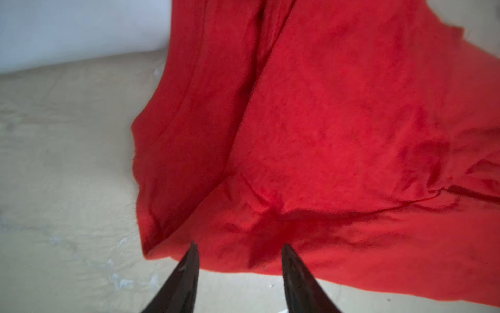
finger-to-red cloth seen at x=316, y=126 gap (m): 0.105
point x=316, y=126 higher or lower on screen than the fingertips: higher
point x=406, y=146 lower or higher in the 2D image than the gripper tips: higher
